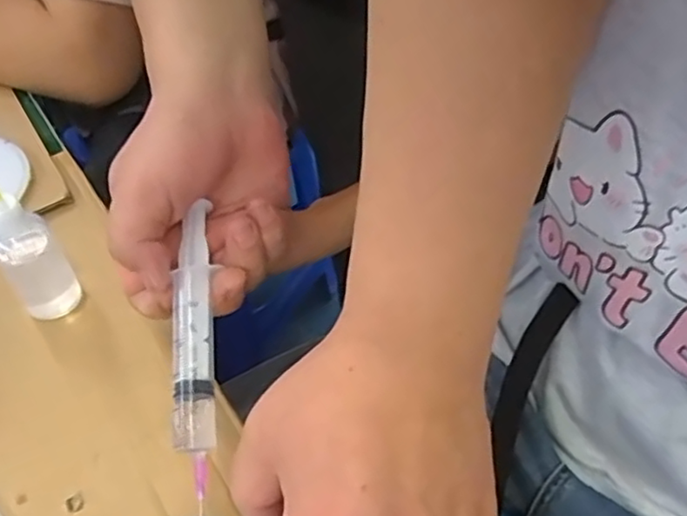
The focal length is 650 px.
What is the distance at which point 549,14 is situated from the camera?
21.3cm

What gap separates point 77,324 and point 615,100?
328 millimetres

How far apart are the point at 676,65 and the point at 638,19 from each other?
0.03 meters

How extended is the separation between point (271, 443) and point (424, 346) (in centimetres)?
8.0

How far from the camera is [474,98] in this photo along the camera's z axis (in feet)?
0.72

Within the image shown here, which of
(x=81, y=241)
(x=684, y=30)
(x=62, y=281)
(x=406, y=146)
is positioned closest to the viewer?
(x=406, y=146)

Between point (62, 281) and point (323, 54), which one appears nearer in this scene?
point (62, 281)

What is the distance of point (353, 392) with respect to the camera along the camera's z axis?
0.26 m

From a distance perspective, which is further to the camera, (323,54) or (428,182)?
(323,54)

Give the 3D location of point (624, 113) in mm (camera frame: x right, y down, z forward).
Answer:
(125, -64, 295)

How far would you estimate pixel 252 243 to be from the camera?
34.6cm

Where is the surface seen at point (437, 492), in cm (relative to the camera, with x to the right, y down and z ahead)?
(3.7, 9.2, 25.5)

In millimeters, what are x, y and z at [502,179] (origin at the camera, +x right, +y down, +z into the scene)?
(56, -28, 233)

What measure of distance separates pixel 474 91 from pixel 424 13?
1.19 inches

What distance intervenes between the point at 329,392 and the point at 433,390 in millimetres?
41

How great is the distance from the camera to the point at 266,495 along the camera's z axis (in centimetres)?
28.1

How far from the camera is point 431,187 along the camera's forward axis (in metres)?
0.23

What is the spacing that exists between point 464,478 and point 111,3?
483mm

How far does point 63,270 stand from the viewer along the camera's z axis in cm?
41.2

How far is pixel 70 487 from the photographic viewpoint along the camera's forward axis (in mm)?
331

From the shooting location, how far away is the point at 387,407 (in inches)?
9.98

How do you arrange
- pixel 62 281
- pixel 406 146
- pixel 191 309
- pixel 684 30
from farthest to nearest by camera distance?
pixel 62 281
pixel 191 309
pixel 684 30
pixel 406 146

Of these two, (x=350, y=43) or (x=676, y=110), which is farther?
(x=350, y=43)
